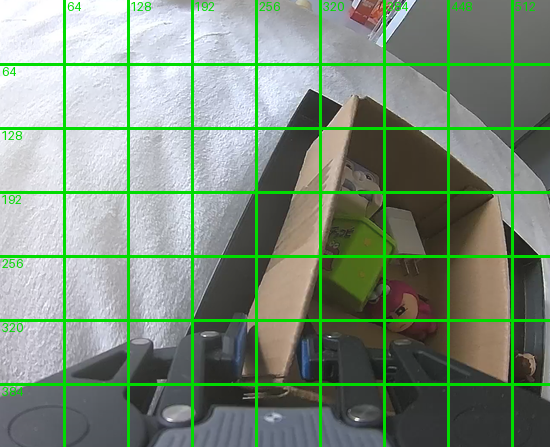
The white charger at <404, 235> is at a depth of 10 inches.
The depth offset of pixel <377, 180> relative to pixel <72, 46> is -2 inches.
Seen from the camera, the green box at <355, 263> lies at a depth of 8 inches.
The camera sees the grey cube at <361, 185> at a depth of 9 inches.
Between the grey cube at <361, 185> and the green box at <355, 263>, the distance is 3 inches.
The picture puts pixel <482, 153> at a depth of 19 inches.
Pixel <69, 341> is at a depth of 7 inches.
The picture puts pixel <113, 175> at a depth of 9 inches.
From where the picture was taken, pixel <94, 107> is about 10 inches away.
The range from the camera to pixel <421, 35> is 48 inches.
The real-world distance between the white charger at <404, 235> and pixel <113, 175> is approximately 10 inches.
